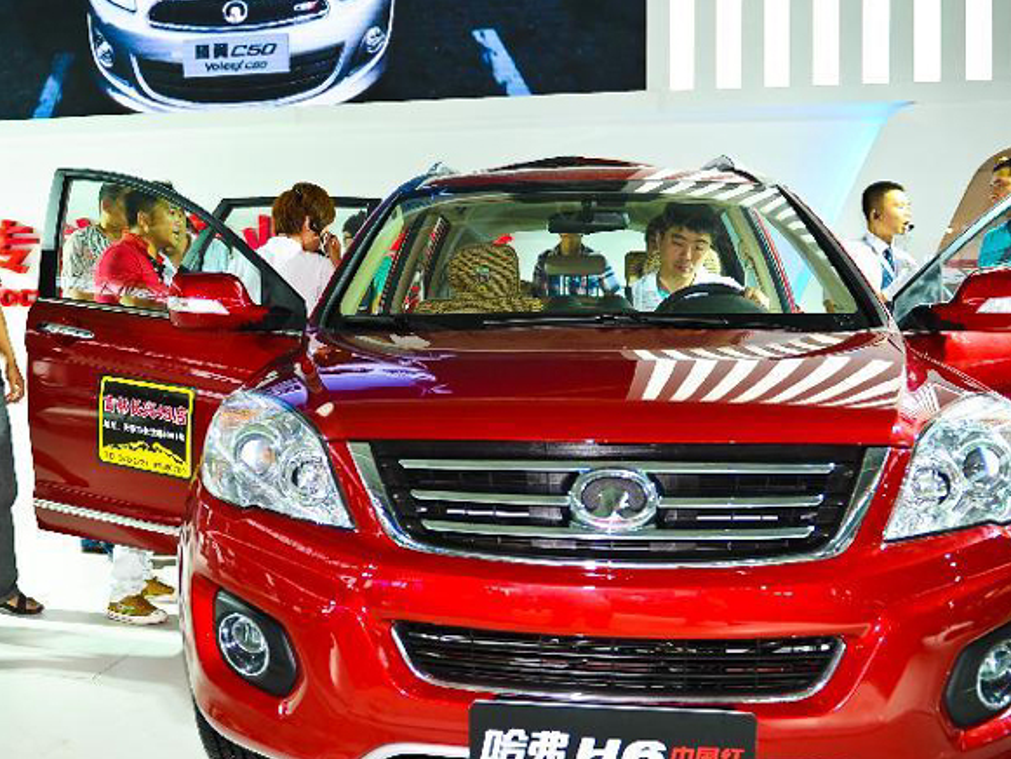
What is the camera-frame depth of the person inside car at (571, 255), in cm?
309.0
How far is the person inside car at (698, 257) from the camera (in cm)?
329.9
